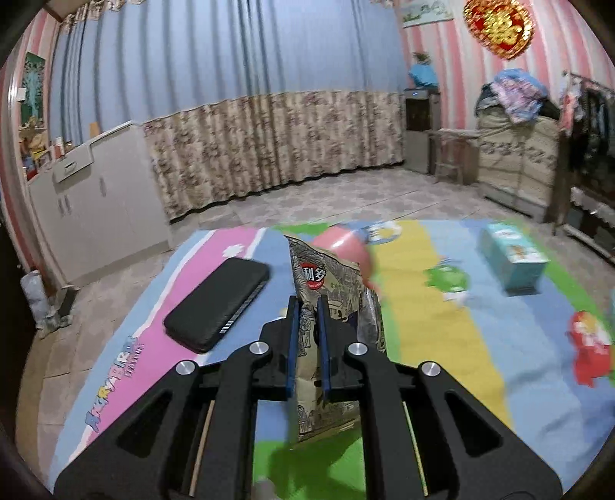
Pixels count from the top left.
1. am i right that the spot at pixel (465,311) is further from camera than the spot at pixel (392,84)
no
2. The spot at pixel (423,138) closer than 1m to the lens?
no
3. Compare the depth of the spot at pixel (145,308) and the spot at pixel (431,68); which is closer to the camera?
spot at pixel (145,308)
